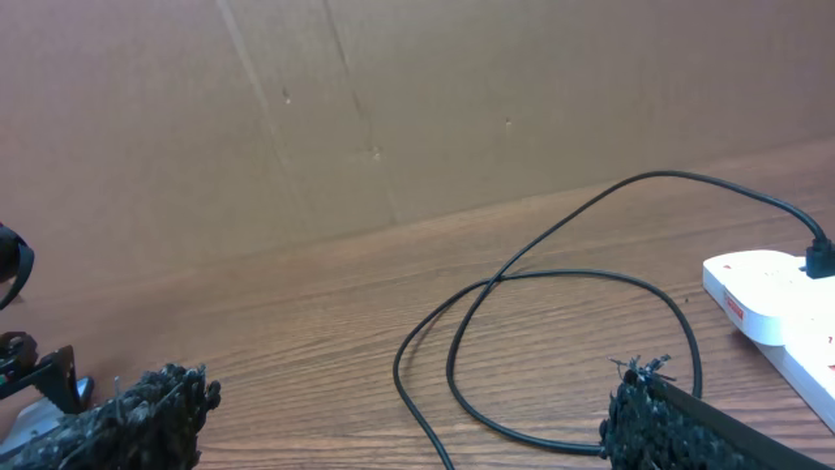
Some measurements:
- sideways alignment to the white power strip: right by 23 cm
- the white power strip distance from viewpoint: 26 cm
